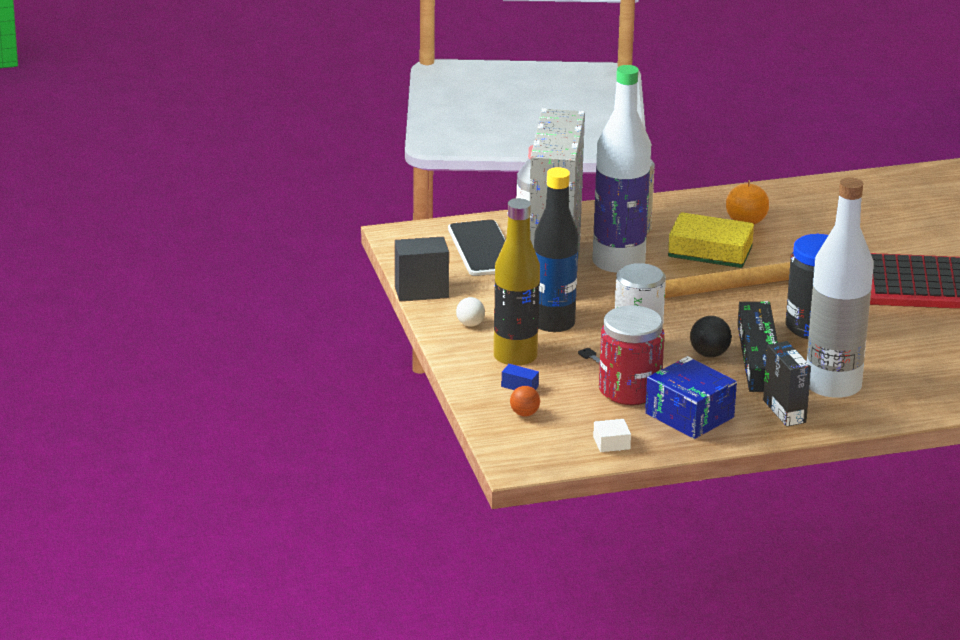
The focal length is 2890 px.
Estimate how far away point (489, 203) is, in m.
6.03
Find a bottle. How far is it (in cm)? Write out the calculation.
Location: (517, 291)
Endpoints: (495, 281), (539, 282)
Span in the image = sqrt((539 - 495)^2 + (282 - 281)^2) = 44 px
Real span: about 5.8 cm
Distance = focal length * real span / span in the image = 2890 * 5.8 / 44 = 381.0 cm
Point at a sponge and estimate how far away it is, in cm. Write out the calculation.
Location: (711, 240)
Endpoints: (669, 233), (751, 246)
Span in the image = sqrt((751 - 669)^2 + (246 - 233)^2) = 83 px
Real span: about 11.8 cm
Distance = focal length * real span / span in the image = 2890 * 11.8 / 83 = 410.9 cm
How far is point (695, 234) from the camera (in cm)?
413.6
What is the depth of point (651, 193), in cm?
417.9
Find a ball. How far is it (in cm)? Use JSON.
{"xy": [525, 401], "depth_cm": 375.2}
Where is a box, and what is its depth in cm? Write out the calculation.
Location: (421, 268)
Endpoints: (419, 238), (423, 299)
Span in the image = sqrt((423 - 419)^2 + (299 - 238)^2) = 61 px
Real span: about 8.5 cm
Distance = focal length * real span / span in the image = 2890 * 8.5 / 61 = 402.7 cm
